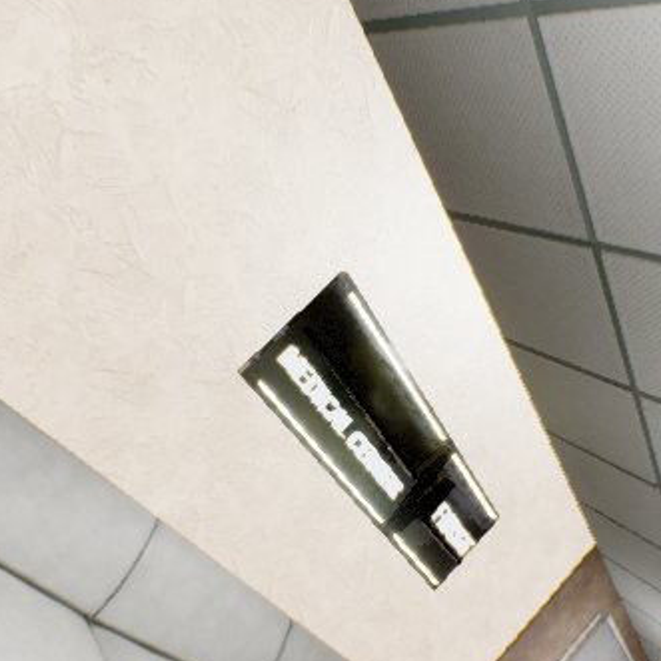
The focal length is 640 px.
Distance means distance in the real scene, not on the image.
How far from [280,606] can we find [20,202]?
261 cm

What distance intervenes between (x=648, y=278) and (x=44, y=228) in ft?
7.93

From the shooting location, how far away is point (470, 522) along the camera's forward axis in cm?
445

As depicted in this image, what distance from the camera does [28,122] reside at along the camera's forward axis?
248 cm

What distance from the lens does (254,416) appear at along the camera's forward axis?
10.8 feet

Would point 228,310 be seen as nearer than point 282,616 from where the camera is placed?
Yes

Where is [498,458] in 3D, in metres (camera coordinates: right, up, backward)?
(1.23, -0.95, -4.50)

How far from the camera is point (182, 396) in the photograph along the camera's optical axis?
306cm

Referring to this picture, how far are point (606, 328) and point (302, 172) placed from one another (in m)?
1.66

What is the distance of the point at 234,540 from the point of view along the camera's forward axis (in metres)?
3.44

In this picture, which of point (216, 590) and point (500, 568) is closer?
point (216, 590)

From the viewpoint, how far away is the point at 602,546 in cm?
553

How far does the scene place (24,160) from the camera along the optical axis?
2500 millimetres

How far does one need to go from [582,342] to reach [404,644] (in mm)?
2701

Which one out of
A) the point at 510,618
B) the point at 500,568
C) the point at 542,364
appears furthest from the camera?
the point at 510,618

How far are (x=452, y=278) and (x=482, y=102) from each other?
1215 millimetres

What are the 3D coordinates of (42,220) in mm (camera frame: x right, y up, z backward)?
(-1075, 390, -2575)

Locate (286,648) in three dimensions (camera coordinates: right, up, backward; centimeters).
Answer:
(-26, -188, -357)

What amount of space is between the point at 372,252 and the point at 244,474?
1.35m

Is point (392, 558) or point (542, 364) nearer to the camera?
point (542, 364)

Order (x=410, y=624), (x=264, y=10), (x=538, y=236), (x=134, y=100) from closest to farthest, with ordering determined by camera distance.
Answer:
(x=134, y=100) → (x=264, y=10) → (x=538, y=236) → (x=410, y=624)

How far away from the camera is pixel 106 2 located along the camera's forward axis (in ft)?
8.27

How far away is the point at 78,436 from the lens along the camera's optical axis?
9.35 feet
